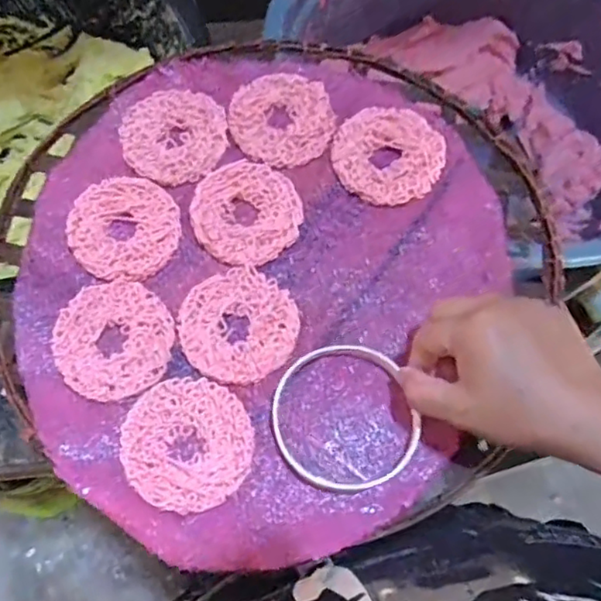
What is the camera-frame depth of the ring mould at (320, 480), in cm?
36.8
